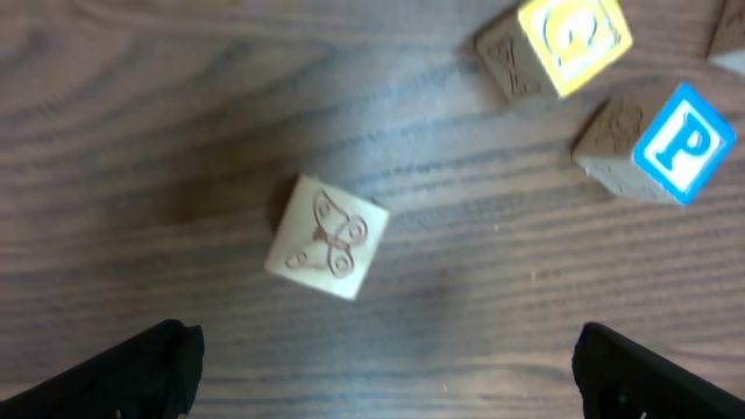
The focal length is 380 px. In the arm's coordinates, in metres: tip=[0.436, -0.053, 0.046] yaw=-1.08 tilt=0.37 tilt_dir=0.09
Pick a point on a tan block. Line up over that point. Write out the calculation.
Tan block: pixel (328, 236)
Where the gripper would land: (351, 281)
Gap right in the image: about -0.009 m
Gap up in the image: about 0.023 m
Image right, in the arm's axes = (cos(yaw), sin(yaw)) = (cos(-1.08), sin(-1.08)) = (0.471, -0.882)
Image up, in the arm's axes = (-sin(yaw), cos(yaw)) = (0.882, 0.471)
Move = gap right * image right + gap up * image up = -0.009 * (0.471, -0.882) + 0.023 * (0.882, 0.471) = (0.016, 0.019) m
New position = tip + move = (0.436, -0.053) + (0.016, 0.019) = (0.452, -0.034) m
Length of the move = sqrt(0.016^2 + 0.019^2) = 0.025 m
Already lined up (within 0.02 m)? 0.025 >= 0.02, so no
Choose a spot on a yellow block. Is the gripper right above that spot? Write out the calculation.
Yellow block: pixel (569, 42)
Where the gripper would land: (351, 281)
Gap right in the image: about 0.064 m
Gap up in the image: about 0.082 m
Image right, in the arm's axes = (cos(yaw), sin(yaw)) = (cos(-1.08), sin(-1.08)) = (0.471, -0.882)
Image up, in the arm's axes = (-sin(yaw), cos(yaw)) = (0.882, 0.471)
Move = gap right * image right + gap up * image up = 0.064 * (0.471, -0.882) + 0.082 * (0.882, 0.471) = (0.102, -0.018) m
New position = tip + move = (0.436, -0.053) + (0.102, -0.018) = (0.538, -0.071) m
Length of the move = sqrt(0.102^2 + (-0.018)^2) = 0.104 m
Lined up (within 0.02 m)? 0.104 >= 0.02, so no
